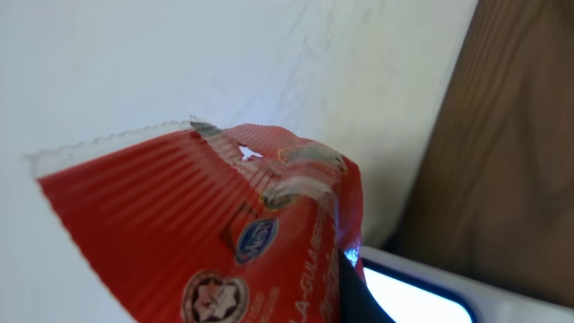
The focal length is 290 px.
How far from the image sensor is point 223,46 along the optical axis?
0.19m

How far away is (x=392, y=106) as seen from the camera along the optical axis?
0.26 meters

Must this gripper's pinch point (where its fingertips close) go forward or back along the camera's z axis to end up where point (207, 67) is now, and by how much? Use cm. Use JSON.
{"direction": "forward", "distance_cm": 9.4}

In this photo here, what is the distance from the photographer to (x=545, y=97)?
215 mm

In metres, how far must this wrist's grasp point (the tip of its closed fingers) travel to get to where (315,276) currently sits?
0.03

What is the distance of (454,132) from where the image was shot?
0.27 m

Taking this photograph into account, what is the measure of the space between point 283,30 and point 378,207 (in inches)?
7.00

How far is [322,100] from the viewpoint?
0.23 metres

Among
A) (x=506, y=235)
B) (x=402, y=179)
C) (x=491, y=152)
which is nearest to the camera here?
(x=506, y=235)

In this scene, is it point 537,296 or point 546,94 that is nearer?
point 537,296

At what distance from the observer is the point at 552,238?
18.5cm

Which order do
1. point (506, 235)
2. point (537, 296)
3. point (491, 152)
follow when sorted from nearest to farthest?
1. point (537, 296)
2. point (506, 235)
3. point (491, 152)

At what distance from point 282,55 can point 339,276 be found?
0.17m

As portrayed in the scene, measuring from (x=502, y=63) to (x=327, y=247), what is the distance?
0.27 m

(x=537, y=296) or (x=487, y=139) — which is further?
(x=487, y=139)

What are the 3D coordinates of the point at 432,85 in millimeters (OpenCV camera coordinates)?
(140, -74, 283)

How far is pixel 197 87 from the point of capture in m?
0.19

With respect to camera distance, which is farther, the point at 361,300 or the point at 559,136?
the point at 559,136

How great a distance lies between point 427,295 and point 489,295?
30 millimetres

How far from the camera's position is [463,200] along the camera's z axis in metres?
0.24

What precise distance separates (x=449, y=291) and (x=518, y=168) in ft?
0.40

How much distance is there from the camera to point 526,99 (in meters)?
0.23

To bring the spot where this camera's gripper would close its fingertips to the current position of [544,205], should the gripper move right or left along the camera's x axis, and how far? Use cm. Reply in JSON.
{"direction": "right", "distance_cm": 17.4}

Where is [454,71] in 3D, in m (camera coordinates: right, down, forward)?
(0.168, -0.092, 0.294)

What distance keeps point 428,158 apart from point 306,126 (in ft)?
0.46

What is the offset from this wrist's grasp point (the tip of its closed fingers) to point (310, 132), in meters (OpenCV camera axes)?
(0.018, -0.057, 0.133)

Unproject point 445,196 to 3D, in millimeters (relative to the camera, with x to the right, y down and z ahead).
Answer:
(139, 30, 258)
